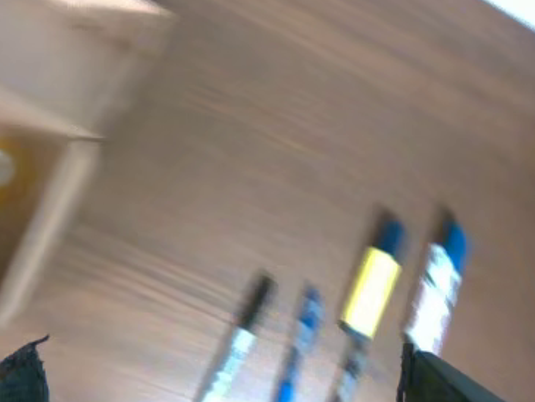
1. State the distance between the gripper fingertips and the yellow highlighter near (380, 269).
1) 406 cm
2) 85 cm
3) 186 cm
4) 39 cm
4) 39 cm
